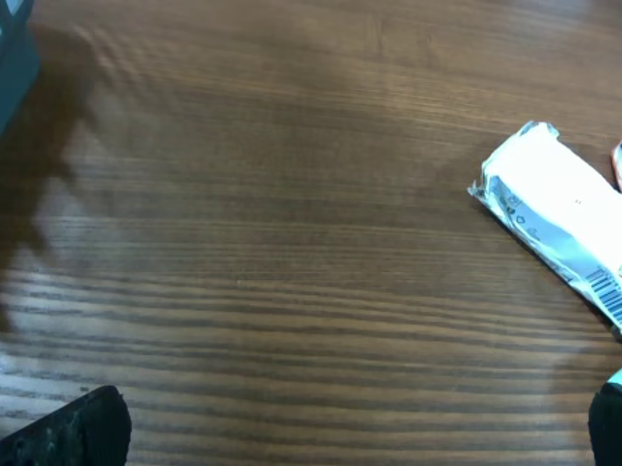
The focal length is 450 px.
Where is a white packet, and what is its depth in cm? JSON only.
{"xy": [612, 250], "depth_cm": 23.6}
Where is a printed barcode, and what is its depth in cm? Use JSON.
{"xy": [618, 304], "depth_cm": 23.1}
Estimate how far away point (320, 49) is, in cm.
30.2
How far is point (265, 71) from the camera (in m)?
0.280
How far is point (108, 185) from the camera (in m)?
0.219
